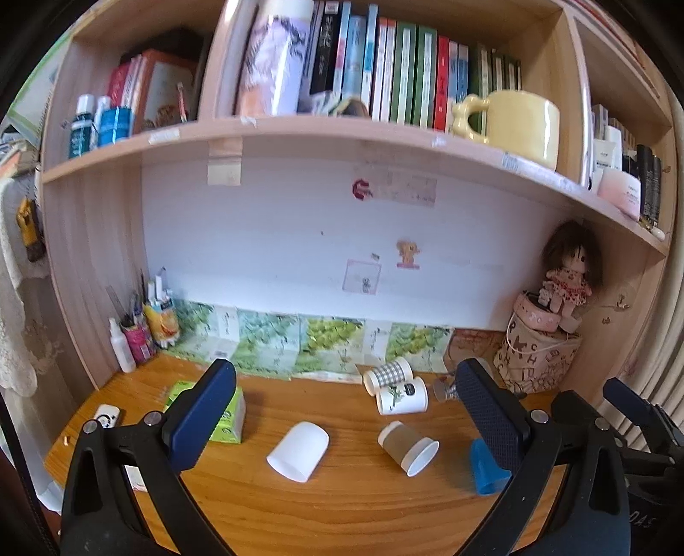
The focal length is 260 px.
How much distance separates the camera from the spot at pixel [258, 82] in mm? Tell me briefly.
It's 184 mm away.
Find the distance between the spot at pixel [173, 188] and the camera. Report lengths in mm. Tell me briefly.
Maybe 478 mm.
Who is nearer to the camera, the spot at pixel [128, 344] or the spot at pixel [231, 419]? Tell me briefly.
Looks like the spot at pixel [231, 419].
